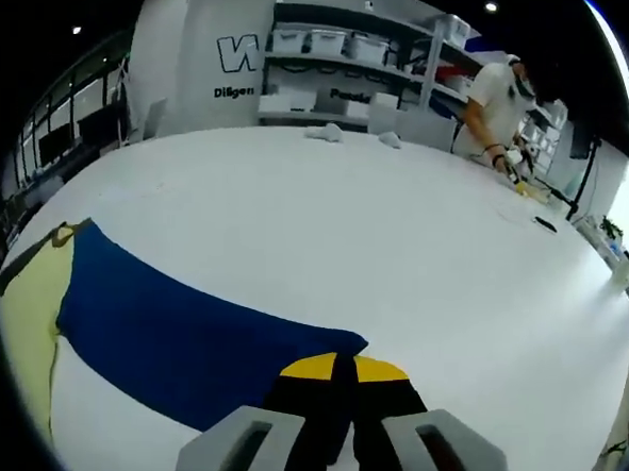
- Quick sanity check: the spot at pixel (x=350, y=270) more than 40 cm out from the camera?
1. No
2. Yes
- 1
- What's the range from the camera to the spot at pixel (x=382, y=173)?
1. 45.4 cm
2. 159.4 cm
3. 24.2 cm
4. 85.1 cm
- 1
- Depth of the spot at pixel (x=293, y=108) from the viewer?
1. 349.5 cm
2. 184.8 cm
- 2
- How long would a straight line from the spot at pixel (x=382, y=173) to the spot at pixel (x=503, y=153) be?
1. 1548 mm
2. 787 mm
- 2
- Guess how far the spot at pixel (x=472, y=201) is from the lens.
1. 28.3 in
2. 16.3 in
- 2
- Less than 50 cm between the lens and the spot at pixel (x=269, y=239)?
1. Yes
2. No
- 1
